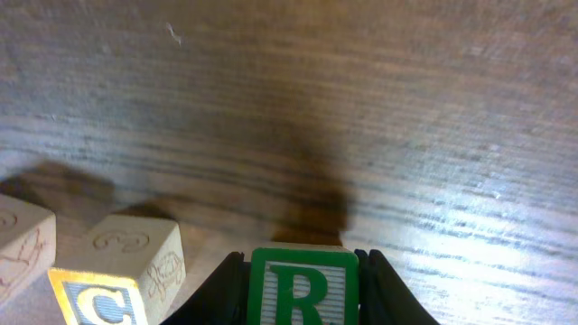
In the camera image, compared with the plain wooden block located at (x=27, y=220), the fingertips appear lower.
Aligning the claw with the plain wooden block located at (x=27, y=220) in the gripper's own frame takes 0.10 meters to the left and 0.00 meters up.
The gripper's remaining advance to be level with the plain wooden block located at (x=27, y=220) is 0.02 meters.
